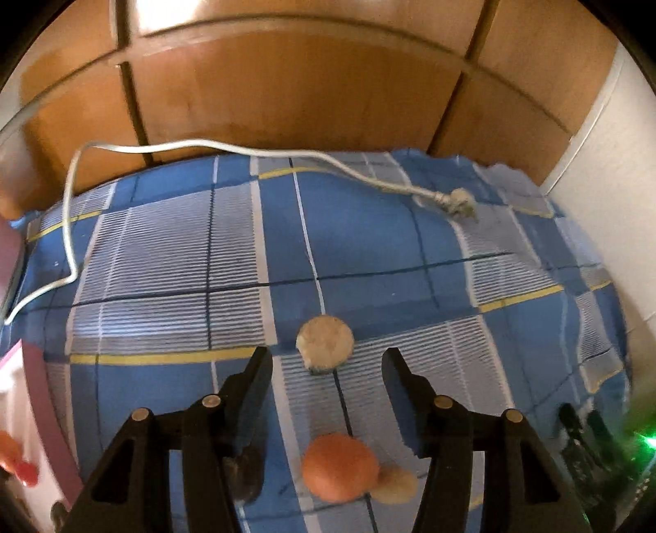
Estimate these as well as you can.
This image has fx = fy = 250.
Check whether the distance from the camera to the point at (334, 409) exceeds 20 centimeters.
no
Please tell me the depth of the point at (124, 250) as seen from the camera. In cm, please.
It's about 16.8 centimeters away.
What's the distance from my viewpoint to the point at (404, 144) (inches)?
12.0 inches, roughly.
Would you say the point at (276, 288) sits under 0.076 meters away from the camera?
no
